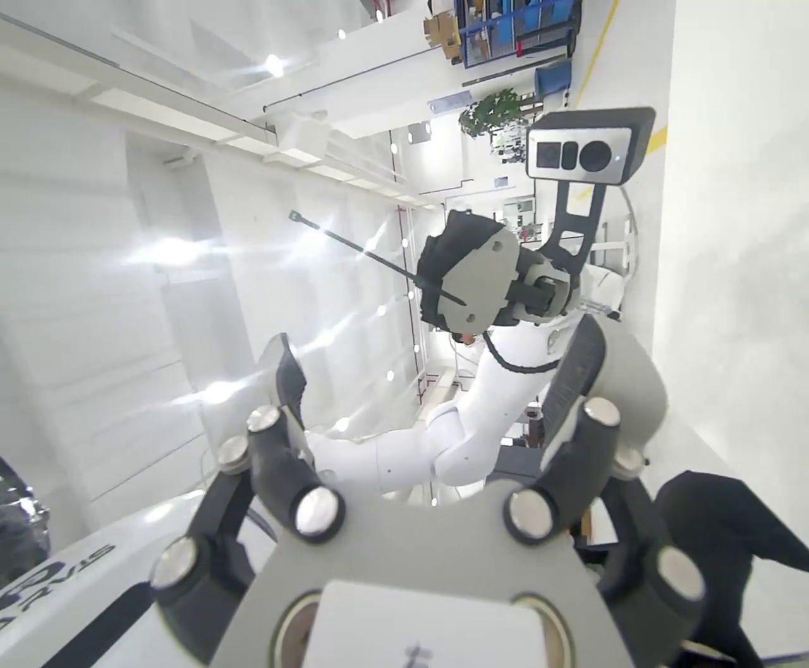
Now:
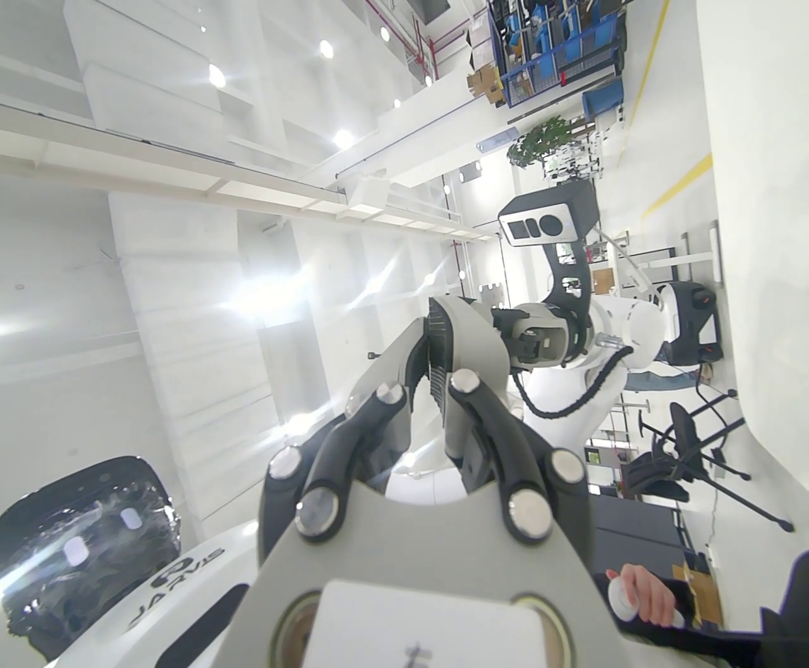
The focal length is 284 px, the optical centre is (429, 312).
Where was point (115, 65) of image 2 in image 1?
out of view
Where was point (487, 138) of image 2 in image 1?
[440, 97]
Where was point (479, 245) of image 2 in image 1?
[423, 213]
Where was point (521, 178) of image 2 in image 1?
[469, 148]
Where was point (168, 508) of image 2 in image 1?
[26, 501]
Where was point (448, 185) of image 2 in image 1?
[395, 144]
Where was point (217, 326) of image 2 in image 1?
[99, 278]
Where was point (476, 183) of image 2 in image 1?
[425, 147]
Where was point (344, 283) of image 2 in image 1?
[273, 239]
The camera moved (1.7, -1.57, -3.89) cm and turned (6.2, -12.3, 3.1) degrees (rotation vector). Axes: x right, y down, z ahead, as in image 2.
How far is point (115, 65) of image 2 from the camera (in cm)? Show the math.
Match in image 1: out of view, so can't triangulate
Depth by eye ≈ 289.7 cm
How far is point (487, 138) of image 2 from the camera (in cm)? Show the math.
Match in image 1: (440, 97)
Lens distortion: small
Corrected for the turn = (440, 97) rotated by (-6.2, 12.3, -3.1) degrees = (489, 135)
Disparity in y = 135 - 138 = -3 px, too small to triangulate
Depth by eye ≈ 481.0 cm
